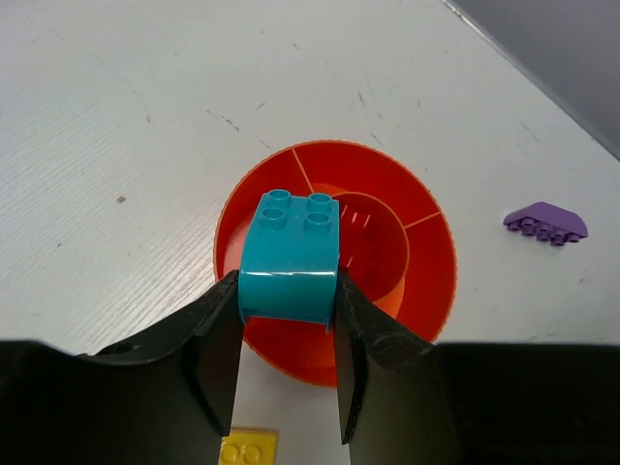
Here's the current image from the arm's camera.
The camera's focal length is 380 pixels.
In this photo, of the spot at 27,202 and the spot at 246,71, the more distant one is the spot at 246,71.
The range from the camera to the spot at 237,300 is 125 mm.
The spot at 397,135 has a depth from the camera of 362 mm.
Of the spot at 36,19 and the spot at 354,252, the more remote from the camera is the spot at 36,19.
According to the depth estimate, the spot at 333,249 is 128 mm from the camera.
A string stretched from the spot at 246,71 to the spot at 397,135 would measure 153 mm.
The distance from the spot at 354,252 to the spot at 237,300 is 113 mm.
